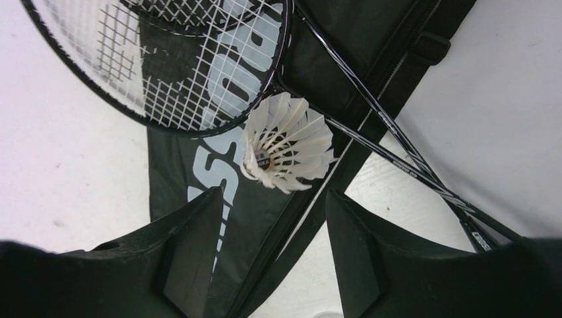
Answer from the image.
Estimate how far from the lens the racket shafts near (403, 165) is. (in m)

Maybe 0.200 m.

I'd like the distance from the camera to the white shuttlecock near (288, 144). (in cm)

The depth is 20.5 cm.

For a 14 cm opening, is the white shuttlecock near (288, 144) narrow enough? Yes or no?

Yes.

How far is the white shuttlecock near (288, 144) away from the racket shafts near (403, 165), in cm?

8.2 cm

